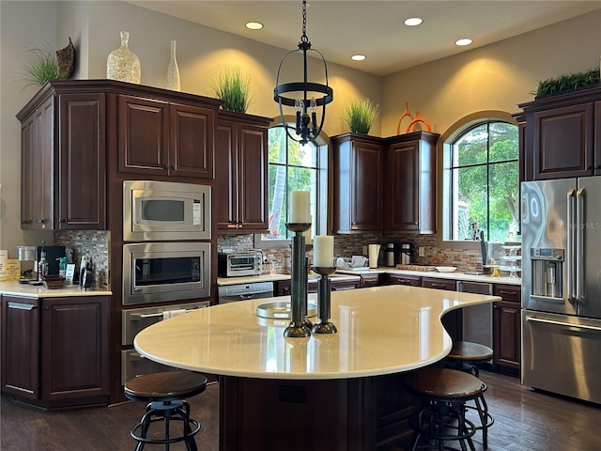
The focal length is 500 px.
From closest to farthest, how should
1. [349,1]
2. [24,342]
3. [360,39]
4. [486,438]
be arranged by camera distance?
[486,438] < [24,342] < [349,1] < [360,39]

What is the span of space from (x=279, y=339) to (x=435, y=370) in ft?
3.30

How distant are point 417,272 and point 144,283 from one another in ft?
9.86

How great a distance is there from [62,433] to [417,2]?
14.9 ft

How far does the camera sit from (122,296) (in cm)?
393

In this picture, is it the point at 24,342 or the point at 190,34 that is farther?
the point at 190,34

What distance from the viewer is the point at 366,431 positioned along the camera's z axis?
2035 millimetres

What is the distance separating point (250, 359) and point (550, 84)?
162 inches

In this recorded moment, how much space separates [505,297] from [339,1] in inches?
124

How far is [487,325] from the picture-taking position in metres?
4.80

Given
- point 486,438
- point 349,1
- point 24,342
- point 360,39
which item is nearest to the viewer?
point 486,438

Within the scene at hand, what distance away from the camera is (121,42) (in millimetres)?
4352

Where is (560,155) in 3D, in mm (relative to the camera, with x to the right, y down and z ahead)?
(2158, -581, 4160)

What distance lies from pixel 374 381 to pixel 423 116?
15.7 ft

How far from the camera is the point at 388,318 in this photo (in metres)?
2.63

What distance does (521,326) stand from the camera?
4.38 m

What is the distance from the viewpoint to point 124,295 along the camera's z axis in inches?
155

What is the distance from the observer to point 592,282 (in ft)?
12.8

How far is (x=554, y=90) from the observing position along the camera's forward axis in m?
4.52

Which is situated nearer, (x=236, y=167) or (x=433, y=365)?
(x=433, y=365)

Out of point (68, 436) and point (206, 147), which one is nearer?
point (68, 436)

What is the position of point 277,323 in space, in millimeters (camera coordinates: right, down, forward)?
(-111, 476, 2426)

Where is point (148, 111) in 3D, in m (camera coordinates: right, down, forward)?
(-1.24, -0.93, 4.09)
